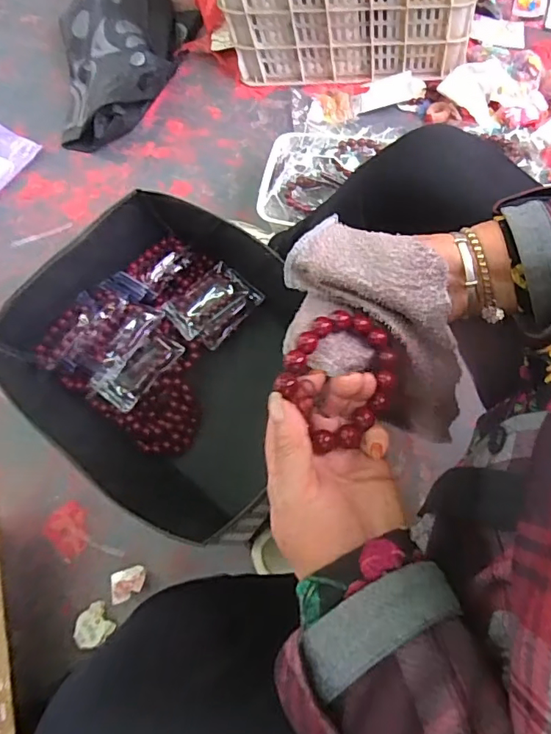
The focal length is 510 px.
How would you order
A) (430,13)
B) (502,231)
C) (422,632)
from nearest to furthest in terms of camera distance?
(422,632)
(502,231)
(430,13)

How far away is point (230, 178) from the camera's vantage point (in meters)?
0.982

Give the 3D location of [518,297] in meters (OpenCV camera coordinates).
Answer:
(0.174, -0.050, 0.338)

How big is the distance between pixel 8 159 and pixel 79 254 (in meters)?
0.467

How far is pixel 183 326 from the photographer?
0.839 meters

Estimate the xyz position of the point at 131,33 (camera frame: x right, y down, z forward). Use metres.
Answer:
(-0.283, -0.659, 0.952)

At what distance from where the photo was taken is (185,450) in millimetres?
832

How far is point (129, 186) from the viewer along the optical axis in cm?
98.4

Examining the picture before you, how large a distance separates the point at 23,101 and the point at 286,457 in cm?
115.5

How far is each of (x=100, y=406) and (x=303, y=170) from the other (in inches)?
18.16

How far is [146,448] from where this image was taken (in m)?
0.822

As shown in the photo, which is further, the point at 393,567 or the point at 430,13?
the point at 430,13

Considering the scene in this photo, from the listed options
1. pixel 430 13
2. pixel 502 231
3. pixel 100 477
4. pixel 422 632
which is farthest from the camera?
pixel 430 13

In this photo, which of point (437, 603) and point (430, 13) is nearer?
point (437, 603)

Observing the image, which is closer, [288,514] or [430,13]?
[288,514]

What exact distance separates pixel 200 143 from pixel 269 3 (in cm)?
30.3

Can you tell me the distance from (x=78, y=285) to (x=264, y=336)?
0.283m

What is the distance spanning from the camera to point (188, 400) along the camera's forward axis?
2.691 feet

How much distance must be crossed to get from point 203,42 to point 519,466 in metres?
1.136

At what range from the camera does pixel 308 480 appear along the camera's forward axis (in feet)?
1.006

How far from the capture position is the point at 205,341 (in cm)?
83.7

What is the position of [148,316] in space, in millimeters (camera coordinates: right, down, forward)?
(-186, -94, 852)

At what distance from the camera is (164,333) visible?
2.801ft
